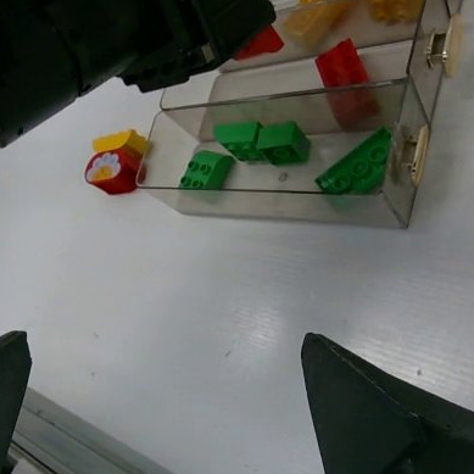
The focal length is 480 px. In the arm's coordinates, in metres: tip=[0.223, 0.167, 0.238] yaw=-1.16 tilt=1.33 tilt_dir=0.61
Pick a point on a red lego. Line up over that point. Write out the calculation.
Red lego: pixel (113, 171)
Spot straight below the gripper: (386, 414)
Gap right in the picture ≈ -0.227 m
Gap up in the picture ≈ 0.261 m
Picture right, in the arm's axes = (cos(yaw), sin(yaw)) = (cos(-1.16), sin(-1.16)) = (0.399, -0.917)
Picture up, in the arm's axes = (-sin(yaw), cos(yaw)) = (0.917, 0.399)
Move = gap right × picture right + gap up × picture up = -0.227 × (0.399, -0.917) + 0.261 × (0.917, 0.399) = (0.149, 0.312) m
Goal = tip + move = (0.223, 0.167) + (0.149, 0.312) = (0.372, 0.479) m
Distance to move = √(0.149² + 0.312²) = 0.346 m
Lined up before the move (within 0.02 m)? 0.346 ≥ 0.02, so no
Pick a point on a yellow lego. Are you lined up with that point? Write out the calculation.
Yellow lego: pixel (127, 140)
Spot straight below the gripper: (386, 414)
Gap right in the picture ≈ -0.210 m
Gap up in the picture ≈ 0.292 m
Picture right, in the arm's axes = (cos(yaw), sin(yaw)) = (cos(-1.16), sin(-1.16)) = (0.399, -0.917)
Picture up, in the arm's axes = (-sin(yaw), cos(yaw)) = (0.917, 0.399)
Move = gap right × picture right + gap up × picture up = -0.210 × (0.399, -0.917) + 0.292 × (0.917, 0.399) = (0.184, 0.309) m
Goal = tip + move = (0.223, 0.167) + (0.184, 0.309) = (0.407, 0.476) m
Distance to move = √(0.184² + 0.309²) = 0.360 m
Lined up (within 0.02 m)? 0.360 ≥ 0.02, so no
